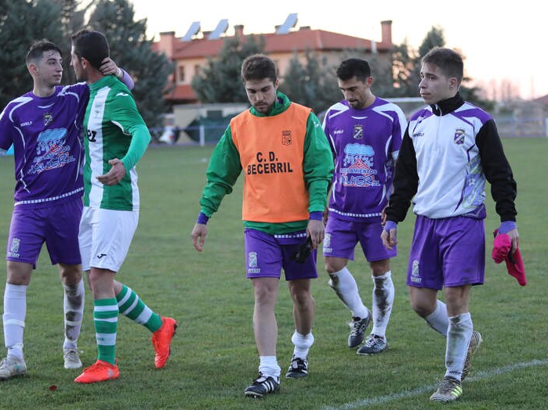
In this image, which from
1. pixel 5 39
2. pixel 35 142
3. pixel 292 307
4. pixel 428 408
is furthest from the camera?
pixel 5 39

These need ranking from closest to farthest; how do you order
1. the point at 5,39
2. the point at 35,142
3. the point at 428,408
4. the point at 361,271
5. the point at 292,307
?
the point at 428,408
the point at 35,142
the point at 292,307
the point at 361,271
the point at 5,39

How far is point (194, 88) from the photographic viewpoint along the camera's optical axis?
62.3m

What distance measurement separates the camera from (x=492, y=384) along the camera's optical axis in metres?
5.39

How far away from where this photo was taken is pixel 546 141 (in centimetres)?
4385

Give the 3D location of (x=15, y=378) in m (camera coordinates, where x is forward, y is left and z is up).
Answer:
(5.78, 1.67, -1.12)

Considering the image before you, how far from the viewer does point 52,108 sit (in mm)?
5952

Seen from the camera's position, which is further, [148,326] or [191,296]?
[191,296]

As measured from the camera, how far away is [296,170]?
18.1 ft

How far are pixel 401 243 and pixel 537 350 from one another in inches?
248

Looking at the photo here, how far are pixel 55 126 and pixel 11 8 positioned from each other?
4260 cm

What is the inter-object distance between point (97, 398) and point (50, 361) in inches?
44.9

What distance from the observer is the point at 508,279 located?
9360 mm

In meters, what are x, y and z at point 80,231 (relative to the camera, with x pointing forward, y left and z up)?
(5.78, 1.25, -0.17)

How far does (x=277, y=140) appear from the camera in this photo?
5508 mm

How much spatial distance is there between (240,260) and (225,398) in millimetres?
6118

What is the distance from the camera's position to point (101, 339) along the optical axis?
5722mm

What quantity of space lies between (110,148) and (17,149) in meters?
0.78

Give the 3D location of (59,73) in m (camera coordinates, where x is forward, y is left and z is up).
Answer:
(5.98, 1.43, 0.88)

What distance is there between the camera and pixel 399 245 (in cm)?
1231

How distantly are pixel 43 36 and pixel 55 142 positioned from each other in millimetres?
42321

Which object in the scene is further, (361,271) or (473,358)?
(361,271)

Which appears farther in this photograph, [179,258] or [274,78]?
[179,258]
